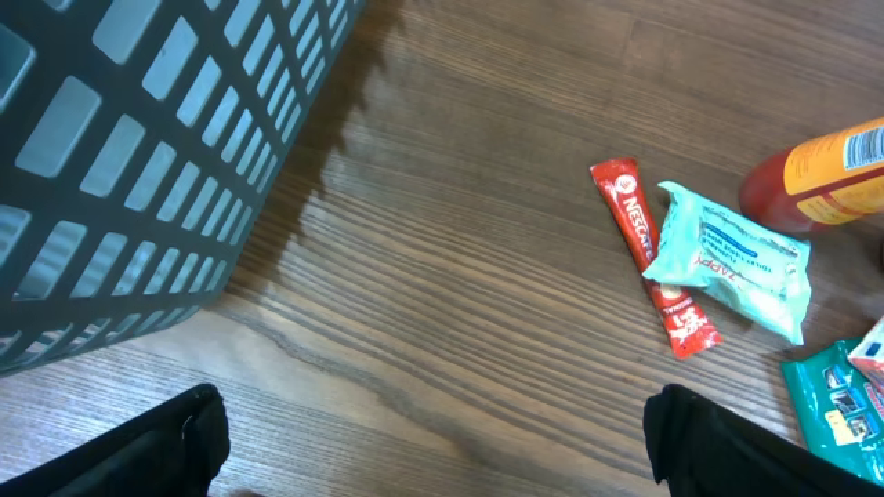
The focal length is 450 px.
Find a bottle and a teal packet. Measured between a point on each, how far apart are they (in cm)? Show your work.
Bottle: at (815, 187), depth ≈ 28.4 cm
Teal packet: at (723, 256), depth ≈ 30.3 cm
Gap in the image plane ≈ 6.5 cm
Depth gap = 30.3 - 28.4 = 1.9 cm
Total distance = √(gap in the image plane² + depth gap²) = √(6.5² + 1.9²) = 6.8 cm
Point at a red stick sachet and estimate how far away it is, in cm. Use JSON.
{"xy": [692, 332], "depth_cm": 31.7}
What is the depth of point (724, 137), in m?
0.35
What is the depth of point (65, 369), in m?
0.30
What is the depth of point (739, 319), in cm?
33.1
